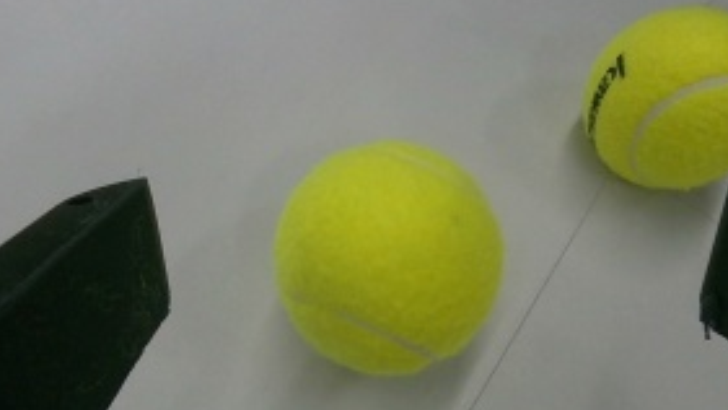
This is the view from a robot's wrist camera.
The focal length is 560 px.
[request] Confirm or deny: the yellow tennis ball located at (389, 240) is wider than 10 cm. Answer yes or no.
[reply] no
